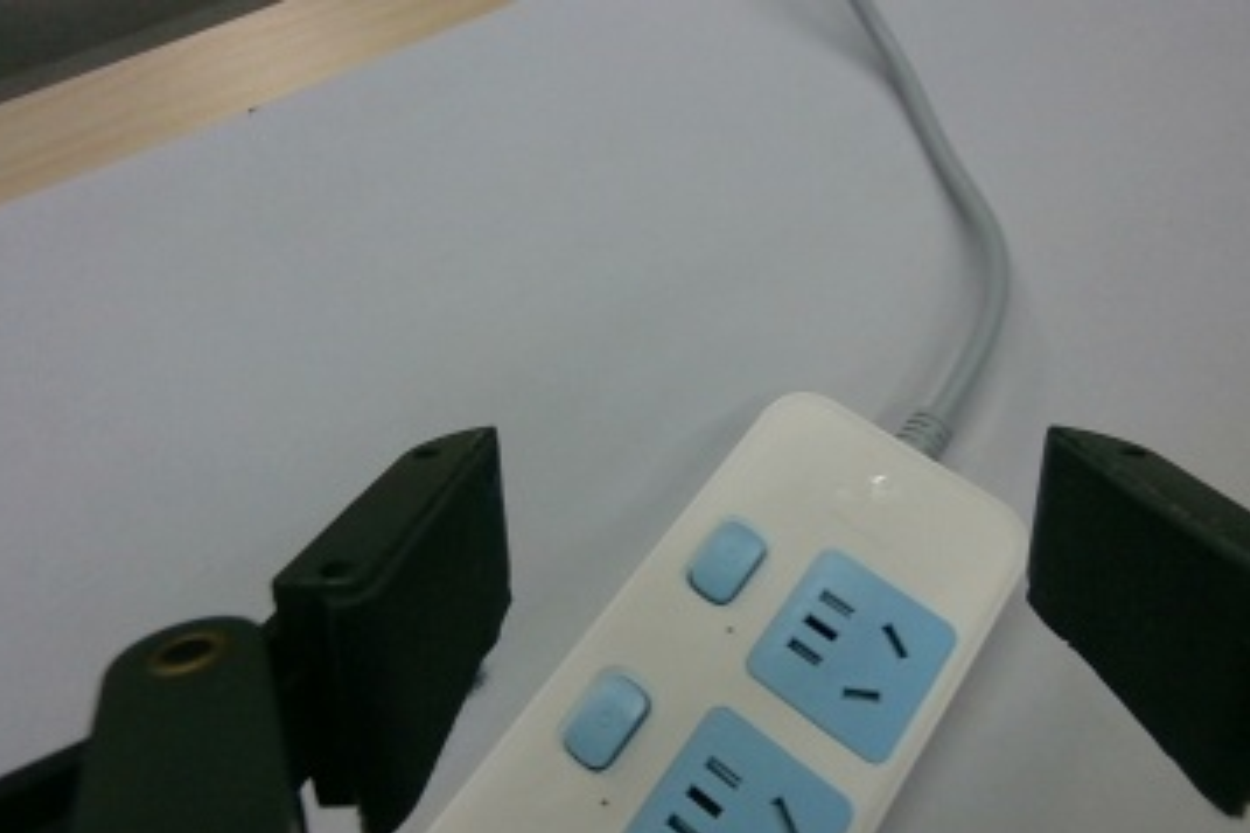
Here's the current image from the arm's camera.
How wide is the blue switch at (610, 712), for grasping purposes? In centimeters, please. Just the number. 1.2
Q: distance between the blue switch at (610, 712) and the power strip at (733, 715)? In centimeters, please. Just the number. 2.6
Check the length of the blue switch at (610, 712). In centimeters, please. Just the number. 1.8
